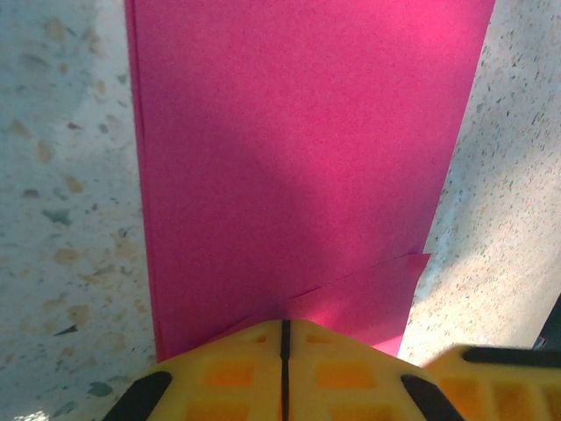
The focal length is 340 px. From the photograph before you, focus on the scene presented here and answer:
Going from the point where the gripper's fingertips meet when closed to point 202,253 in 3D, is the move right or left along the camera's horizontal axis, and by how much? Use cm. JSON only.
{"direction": "left", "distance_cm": 1.7}

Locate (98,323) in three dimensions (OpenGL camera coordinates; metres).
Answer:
(-0.032, -0.020, -0.060)

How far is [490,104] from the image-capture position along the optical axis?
0.407 feet

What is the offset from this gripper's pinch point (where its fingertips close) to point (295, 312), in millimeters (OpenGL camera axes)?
(3, 6, -2)

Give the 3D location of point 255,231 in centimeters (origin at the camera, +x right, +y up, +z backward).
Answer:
(-0.5, -0.5, -7.5)

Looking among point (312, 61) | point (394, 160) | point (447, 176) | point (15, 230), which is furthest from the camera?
point (447, 176)

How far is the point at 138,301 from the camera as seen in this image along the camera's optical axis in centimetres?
6.3

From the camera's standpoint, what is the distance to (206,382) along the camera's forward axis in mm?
65

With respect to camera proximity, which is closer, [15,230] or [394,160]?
[15,230]

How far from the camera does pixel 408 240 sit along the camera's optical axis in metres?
0.121

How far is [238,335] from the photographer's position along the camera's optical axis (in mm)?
78

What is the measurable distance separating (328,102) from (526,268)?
0.914 feet

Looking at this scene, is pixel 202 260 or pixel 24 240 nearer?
pixel 24 240

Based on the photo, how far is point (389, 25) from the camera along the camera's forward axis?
0.253 ft

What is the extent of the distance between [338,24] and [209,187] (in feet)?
0.137

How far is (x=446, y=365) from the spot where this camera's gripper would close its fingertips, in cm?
4.7

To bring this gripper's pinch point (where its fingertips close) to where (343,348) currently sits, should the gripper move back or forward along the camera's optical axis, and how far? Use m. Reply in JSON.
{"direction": "back", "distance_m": 0.021}

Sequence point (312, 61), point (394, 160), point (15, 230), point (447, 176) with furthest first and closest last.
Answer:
point (447, 176)
point (394, 160)
point (312, 61)
point (15, 230)

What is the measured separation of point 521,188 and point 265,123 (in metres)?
0.181

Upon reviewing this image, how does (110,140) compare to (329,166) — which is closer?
(110,140)

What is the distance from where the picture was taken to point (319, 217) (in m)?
0.086

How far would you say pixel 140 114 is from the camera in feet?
0.169

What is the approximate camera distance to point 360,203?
0.095 metres

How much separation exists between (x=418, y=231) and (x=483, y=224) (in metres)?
0.067

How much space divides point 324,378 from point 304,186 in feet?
0.136

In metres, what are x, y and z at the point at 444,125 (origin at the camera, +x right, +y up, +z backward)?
(0.052, 0.027, -0.108)
